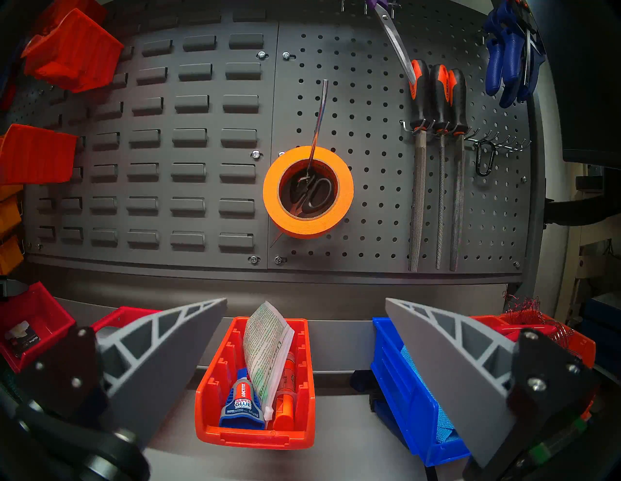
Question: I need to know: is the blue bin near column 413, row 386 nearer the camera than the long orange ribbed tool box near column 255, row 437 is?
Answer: No.

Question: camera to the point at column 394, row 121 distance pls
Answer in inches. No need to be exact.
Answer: 13 in.

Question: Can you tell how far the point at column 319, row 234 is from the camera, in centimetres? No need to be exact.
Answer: 29 cm.

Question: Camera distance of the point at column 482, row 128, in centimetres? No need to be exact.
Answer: 34 cm.

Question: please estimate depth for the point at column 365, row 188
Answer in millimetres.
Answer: 345 mm.

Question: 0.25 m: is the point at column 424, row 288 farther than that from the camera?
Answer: Yes.

